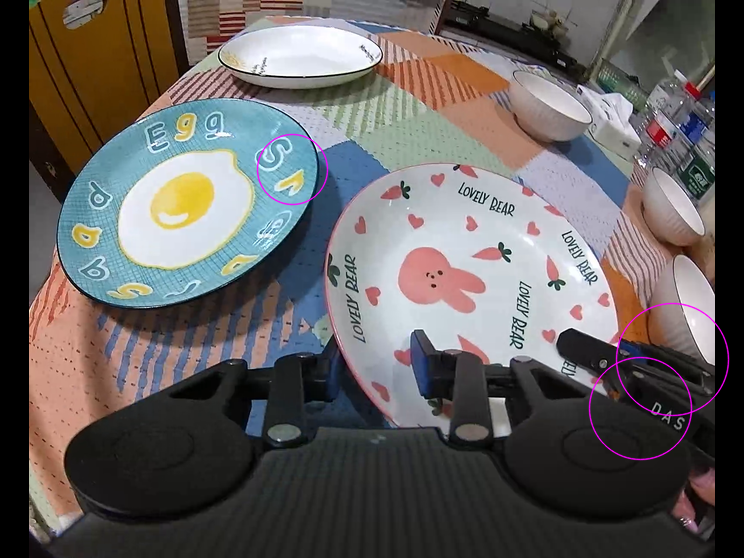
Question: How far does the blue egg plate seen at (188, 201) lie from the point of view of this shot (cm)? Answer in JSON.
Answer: {"estimate_cm": 20.0}

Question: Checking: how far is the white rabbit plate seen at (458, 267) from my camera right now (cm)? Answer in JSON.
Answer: {"estimate_cm": 21.1}

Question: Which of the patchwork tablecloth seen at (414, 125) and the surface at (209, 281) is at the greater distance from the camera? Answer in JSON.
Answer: {"estimate": "patchwork tablecloth seen at (414, 125)"}

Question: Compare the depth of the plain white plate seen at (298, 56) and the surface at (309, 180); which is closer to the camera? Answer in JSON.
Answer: {"estimate": "surface at (309, 180)"}

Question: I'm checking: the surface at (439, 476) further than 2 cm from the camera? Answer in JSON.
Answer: {"estimate": true}

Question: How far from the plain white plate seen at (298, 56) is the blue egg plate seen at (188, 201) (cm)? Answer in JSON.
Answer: {"estimate_cm": 28.3}

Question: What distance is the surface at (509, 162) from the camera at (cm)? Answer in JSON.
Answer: {"estimate_cm": 30.8}

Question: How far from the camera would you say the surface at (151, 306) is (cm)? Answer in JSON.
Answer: {"estimate_cm": 12.8}

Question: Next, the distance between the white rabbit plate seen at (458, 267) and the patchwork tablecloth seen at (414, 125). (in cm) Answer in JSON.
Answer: {"estimate_cm": 17.8}

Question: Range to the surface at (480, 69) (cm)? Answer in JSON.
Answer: {"estimate_cm": 46.3}

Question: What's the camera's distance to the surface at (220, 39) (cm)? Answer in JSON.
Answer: {"estimate_cm": 105.3}

